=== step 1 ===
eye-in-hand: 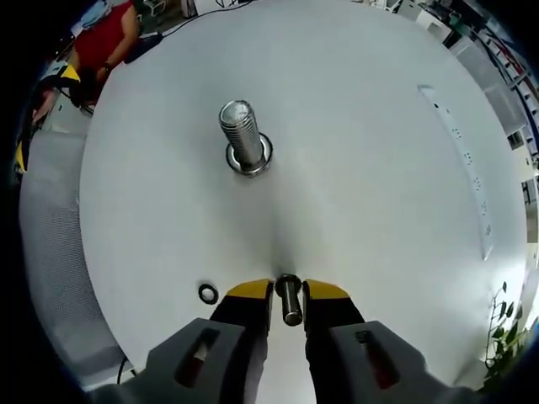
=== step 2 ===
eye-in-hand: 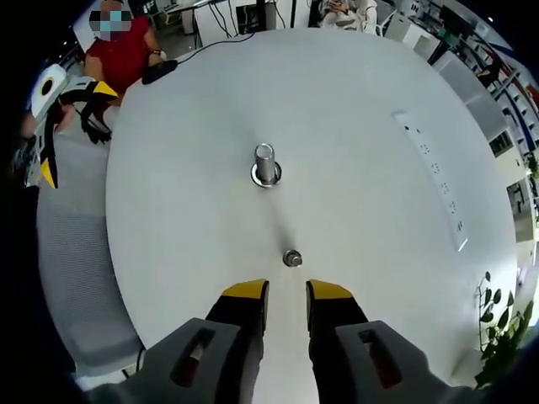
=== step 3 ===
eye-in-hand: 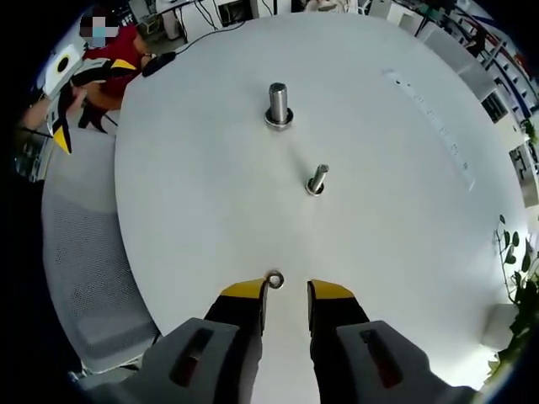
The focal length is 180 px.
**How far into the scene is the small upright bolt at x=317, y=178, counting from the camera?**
16.1cm

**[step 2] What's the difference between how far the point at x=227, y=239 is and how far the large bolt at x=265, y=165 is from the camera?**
3.6cm

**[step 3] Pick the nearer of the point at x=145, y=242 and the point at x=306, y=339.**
the point at x=306, y=339

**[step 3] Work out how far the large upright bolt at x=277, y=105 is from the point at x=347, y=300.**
19.2cm

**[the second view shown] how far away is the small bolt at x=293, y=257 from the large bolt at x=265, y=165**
10.5cm

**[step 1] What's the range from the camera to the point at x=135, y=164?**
15.2cm

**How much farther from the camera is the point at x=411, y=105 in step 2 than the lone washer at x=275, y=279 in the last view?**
9.6cm

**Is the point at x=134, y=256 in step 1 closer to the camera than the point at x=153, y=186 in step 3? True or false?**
true

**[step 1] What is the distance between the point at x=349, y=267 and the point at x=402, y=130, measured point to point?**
16.0cm

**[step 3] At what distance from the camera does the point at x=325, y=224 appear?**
19.2cm

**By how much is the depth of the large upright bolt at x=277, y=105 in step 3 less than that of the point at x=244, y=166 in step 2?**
5.1cm

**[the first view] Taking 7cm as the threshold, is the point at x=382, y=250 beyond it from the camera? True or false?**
true

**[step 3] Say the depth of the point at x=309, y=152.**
21.2cm

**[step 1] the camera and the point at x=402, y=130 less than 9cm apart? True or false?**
false

